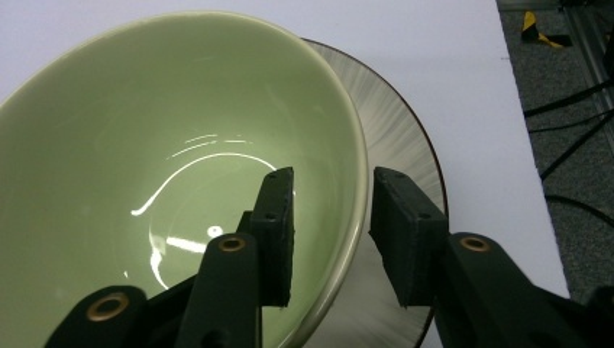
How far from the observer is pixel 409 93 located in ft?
0.555

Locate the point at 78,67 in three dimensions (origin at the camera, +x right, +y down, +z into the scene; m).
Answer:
(-0.078, -0.037, 0.107)

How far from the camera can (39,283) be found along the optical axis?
10.1cm

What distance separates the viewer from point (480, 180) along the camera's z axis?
0.144 metres

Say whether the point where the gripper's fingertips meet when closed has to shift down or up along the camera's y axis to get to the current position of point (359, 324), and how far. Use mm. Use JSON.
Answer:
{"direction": "down", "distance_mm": 48}

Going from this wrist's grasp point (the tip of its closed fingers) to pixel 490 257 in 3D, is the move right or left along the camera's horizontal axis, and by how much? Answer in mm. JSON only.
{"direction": "right", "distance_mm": 27}

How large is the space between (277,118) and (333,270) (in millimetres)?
72

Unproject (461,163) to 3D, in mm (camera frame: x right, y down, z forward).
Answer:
(73, -5, 149)

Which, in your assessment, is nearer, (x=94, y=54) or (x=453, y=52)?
(x=94, y=54)

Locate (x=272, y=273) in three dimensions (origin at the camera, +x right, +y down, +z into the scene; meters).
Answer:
(-0.007, 0.022, 0.068)

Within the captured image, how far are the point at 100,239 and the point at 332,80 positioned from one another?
10.9cm

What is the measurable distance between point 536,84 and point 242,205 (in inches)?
37.64

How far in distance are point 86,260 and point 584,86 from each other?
3.514 ft

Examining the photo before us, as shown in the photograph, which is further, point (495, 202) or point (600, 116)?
point (600, 116)

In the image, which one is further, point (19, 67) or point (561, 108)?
point (561, 108)

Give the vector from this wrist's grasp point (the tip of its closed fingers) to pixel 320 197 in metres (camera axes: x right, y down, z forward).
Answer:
(-0.004, 0.002, 0.005)

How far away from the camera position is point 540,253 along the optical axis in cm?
12.8

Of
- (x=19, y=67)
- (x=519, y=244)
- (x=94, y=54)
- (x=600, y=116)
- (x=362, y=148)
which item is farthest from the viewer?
(x=600, y=116)

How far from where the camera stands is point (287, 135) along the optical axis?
0.414ft

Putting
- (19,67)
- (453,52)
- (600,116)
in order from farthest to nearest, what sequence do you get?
(600,116), (19,67), (453,52)

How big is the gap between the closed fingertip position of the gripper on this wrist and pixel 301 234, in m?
0.020

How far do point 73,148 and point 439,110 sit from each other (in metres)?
0.164

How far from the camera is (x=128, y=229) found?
13.1 centimetres

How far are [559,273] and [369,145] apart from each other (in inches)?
3.60

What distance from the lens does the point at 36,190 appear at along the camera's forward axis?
0.353 feet

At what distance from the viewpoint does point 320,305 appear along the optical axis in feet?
0.223

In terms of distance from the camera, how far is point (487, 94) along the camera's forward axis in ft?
0.534
